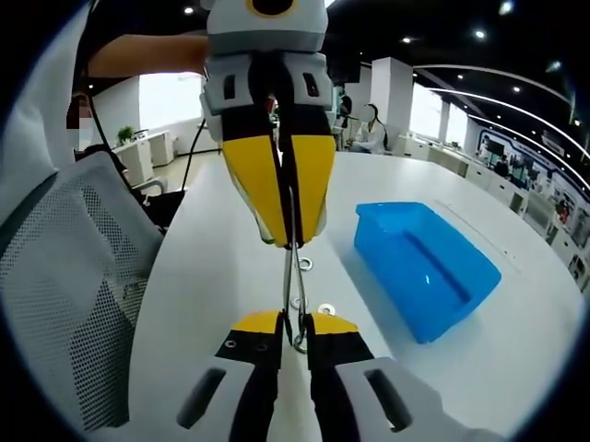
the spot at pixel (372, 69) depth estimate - 3.153 metres.
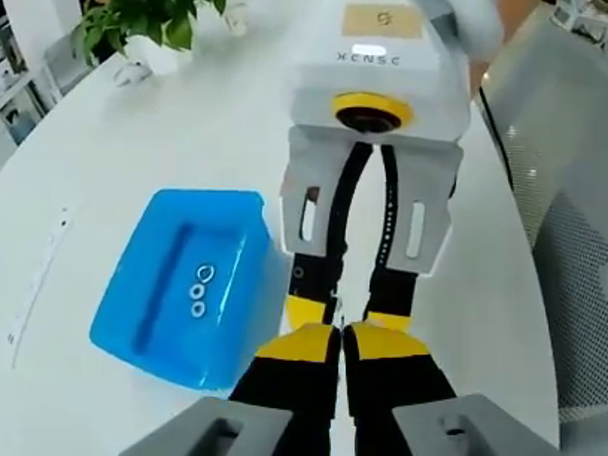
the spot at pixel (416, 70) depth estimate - 0.077 metres.
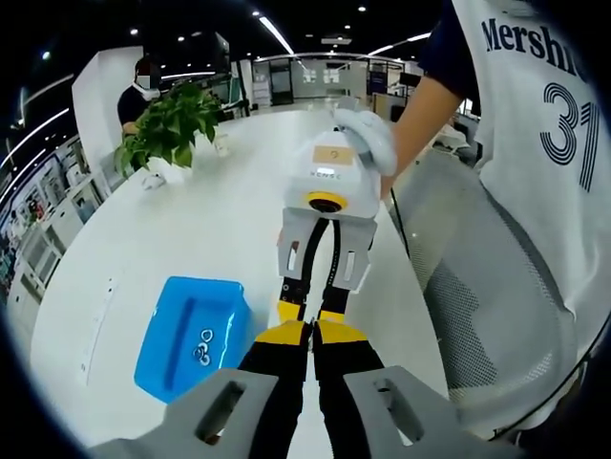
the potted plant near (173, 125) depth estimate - 0.390 metres.
